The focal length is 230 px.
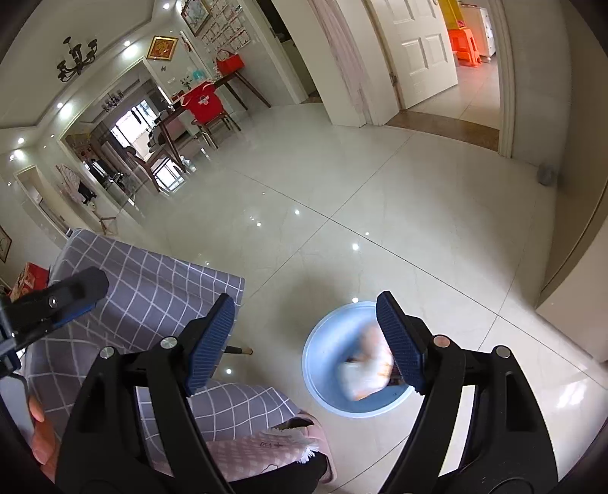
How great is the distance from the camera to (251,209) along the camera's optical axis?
4.337 ft

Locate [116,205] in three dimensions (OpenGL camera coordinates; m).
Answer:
(-3.551, 0.544, -3.288)

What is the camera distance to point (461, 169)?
87.8 centimetres

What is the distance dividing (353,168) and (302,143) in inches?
24.15

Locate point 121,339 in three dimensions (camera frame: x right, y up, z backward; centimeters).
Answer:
(-24.9, -14.2, -21.7)

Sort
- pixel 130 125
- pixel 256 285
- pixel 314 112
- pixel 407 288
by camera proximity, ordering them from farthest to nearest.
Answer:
pixel 130 125, pixel 314 112, pixel 256 285, pixel 407 288

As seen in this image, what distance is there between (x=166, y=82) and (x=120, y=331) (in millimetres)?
4565

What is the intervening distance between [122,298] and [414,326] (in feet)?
1.10

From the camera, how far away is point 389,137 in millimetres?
1249

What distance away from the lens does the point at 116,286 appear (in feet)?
0.76

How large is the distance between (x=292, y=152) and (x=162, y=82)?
3.55 meters

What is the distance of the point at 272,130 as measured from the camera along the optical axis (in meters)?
2.07

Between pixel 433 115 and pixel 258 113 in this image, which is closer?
pixel 433 115

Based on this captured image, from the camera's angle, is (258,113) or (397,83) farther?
(258,113)

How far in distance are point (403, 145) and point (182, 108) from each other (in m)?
2.50

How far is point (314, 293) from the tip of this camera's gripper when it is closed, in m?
0.71

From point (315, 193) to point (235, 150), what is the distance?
4.421 ft

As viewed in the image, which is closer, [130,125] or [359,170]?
[359,170]

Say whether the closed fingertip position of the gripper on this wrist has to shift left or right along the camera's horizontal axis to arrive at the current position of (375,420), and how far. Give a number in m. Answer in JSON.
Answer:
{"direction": "right", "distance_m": 0.189}

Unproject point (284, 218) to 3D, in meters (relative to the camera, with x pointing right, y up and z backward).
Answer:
(-0.106, 0.078, -1.144)

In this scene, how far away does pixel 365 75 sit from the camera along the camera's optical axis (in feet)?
3.66

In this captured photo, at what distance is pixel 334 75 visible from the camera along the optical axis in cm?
121.2

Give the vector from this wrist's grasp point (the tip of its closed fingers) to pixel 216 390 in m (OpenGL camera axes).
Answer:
(-0.119, -0.170, -0.114)

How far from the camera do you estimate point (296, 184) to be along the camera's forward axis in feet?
4.25

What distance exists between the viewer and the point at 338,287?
79.0cm

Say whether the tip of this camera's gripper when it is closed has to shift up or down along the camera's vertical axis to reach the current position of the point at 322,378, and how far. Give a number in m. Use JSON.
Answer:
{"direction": "down", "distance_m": 0.278}

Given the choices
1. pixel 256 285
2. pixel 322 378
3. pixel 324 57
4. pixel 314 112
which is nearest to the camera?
pixel 322 378
